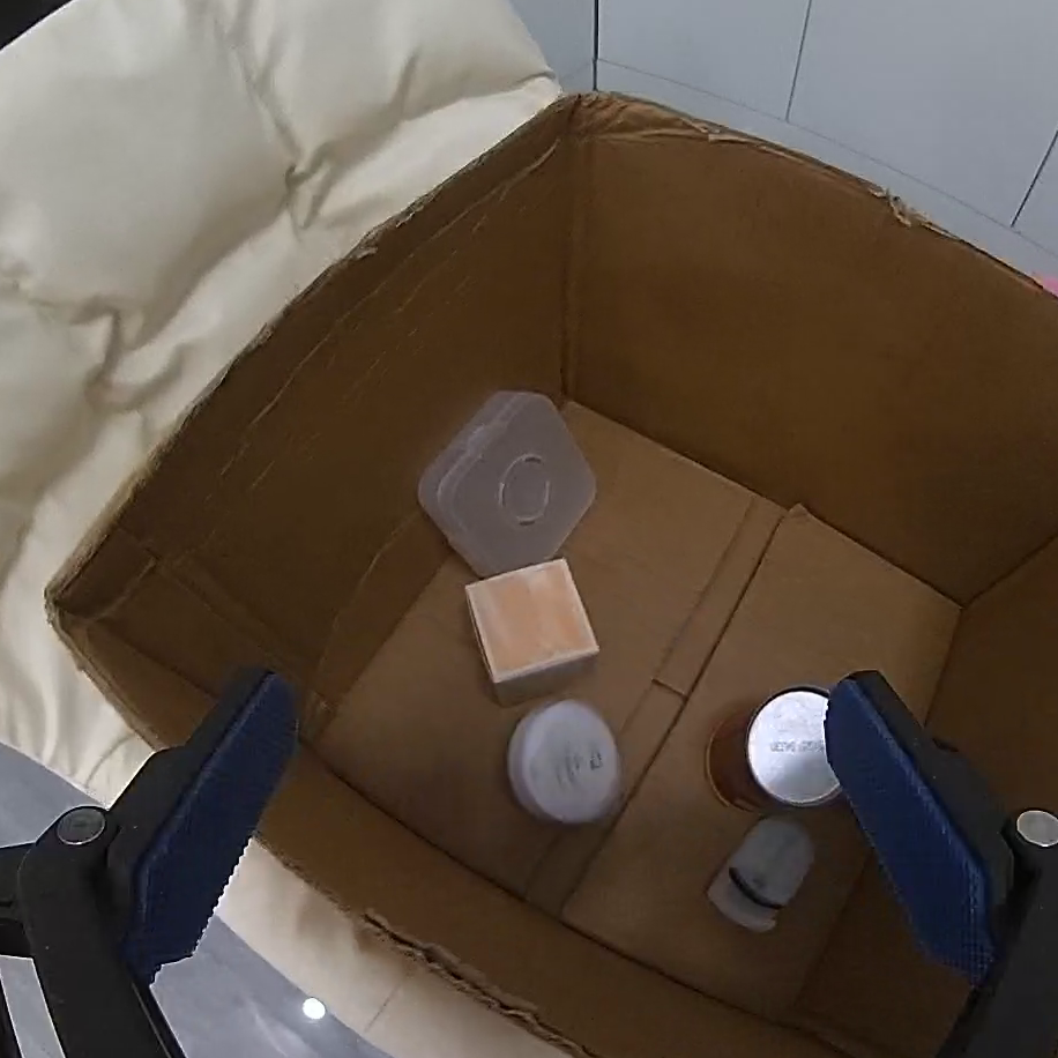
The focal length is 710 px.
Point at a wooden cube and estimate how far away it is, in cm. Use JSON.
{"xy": [534, 633], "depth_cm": 32.6}
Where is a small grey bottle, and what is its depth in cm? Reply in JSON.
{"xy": [759, 871], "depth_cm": 29.5}
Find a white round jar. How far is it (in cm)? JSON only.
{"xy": [563, 761], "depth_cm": 30.5}
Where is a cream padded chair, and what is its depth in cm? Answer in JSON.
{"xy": [43, 280], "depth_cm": 25.0}
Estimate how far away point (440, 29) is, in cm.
34.5
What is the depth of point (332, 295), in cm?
21.4
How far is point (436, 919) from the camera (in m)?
0.153
